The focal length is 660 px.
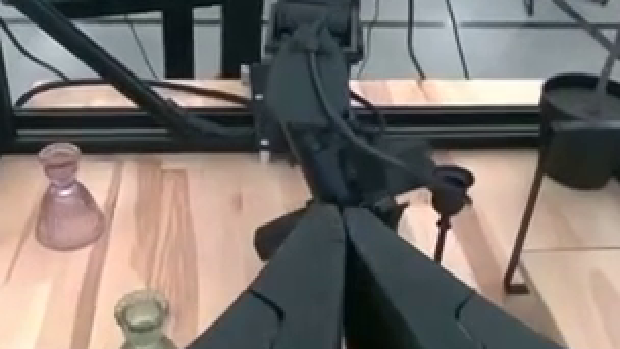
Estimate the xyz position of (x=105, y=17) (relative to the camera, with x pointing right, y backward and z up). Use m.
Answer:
(-0.337, -1.053, 0.258)

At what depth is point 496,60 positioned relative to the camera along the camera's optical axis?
3.144 metres

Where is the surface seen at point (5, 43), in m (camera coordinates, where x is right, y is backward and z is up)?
(-0.393, -0.821, 0.168)

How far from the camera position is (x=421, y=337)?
0.065m

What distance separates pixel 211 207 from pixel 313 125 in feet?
0.802

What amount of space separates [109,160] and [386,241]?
2.386 feet

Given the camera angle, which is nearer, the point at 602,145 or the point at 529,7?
the point at 602,145

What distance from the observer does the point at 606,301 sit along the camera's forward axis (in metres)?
0.583

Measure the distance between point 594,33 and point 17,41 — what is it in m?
3.286

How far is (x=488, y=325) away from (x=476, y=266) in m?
0.630

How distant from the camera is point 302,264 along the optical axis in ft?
0.270

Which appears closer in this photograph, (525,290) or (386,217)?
(386,217)

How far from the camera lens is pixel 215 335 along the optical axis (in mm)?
66

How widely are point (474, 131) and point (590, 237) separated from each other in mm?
202

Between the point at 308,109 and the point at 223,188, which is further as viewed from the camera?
the point at 223,188

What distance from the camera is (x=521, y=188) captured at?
0.789 m

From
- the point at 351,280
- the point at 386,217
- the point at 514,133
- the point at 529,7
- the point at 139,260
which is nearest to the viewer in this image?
the point at 351,280

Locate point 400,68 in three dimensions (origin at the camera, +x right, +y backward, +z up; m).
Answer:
(0.399, -2.926, 0.474)

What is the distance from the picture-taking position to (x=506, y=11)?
3.635 metres

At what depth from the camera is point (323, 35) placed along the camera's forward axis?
50.9cm

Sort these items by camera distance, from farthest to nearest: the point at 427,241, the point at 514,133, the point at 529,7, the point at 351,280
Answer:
the point at 529,7 → the point at 514,133 → the point at 427,241 → the point at 351,280

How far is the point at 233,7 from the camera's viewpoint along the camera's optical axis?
116.5cm

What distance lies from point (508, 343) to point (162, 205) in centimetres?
67.5
